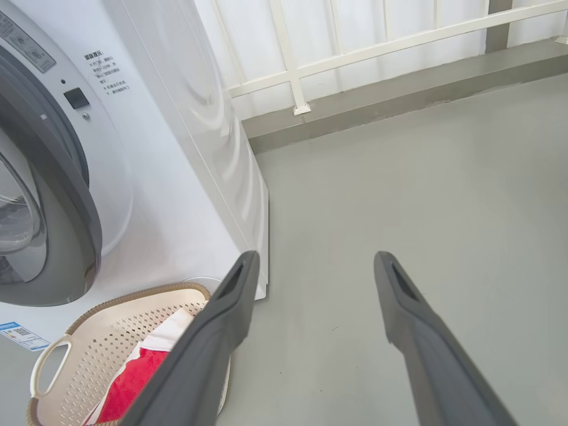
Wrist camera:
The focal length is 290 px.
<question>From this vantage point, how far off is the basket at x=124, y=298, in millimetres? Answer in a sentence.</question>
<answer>The depth is 569 millimeters.</answer>
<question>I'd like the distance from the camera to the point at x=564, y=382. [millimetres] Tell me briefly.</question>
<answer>Estimated at 357 millimeters.</answer>
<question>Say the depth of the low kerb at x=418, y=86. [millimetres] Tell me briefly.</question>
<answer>About 1204 millimeters from the camera.</answer>
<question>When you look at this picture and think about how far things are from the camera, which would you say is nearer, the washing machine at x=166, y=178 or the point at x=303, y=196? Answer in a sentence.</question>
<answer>The washing machine at x=166, y=178 is closer.</answer>
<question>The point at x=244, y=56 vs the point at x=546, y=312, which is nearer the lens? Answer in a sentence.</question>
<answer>I'd say the point at x=546, y=312.</answer>
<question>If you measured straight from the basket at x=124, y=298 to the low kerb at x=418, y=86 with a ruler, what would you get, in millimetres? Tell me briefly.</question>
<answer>Best guess: 1276 millimeters.</answer>
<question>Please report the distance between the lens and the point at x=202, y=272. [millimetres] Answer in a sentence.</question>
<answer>I'd say 560 millimeters.</answer>
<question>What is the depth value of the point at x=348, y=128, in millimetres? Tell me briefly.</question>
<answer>Depth: 1244 millimeters.</answer>
